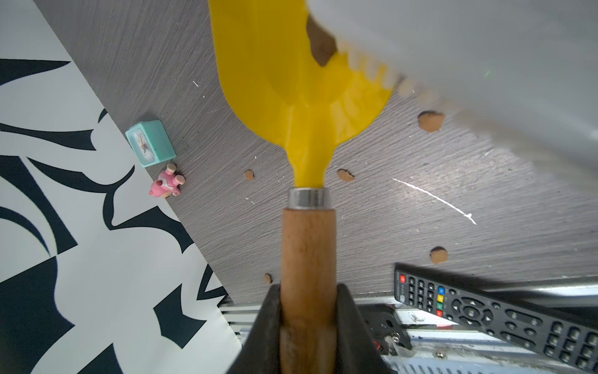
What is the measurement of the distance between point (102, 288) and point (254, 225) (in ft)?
0.97

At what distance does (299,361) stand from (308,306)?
18 millimetres

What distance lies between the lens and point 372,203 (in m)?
0.22

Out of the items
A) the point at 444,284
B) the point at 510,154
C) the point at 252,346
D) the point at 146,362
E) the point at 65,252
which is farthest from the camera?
the point at 146,362

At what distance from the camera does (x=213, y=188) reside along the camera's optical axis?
1.069 feet

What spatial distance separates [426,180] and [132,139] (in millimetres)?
398

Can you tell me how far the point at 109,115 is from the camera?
42.9 cm

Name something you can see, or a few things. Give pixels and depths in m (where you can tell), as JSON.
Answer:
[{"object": "table", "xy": [420, 200], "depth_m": 0.196}, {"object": "yellow trowel", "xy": [291, 64]}]

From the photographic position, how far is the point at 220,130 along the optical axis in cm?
27.4

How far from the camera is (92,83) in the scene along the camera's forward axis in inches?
15.12

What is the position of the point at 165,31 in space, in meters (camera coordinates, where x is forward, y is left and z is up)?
(0.255, 0.171, 0.170)

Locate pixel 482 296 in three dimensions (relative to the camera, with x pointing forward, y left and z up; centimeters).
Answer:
(18.6, -15.8, -9.7)

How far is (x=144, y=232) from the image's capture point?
421mm

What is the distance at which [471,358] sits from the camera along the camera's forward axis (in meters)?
0.23

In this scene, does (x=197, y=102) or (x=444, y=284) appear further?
(x=197, y=102)

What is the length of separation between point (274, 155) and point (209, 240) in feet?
0.80

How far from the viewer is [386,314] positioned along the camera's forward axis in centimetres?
24.8

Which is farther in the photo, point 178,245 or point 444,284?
point 178,245
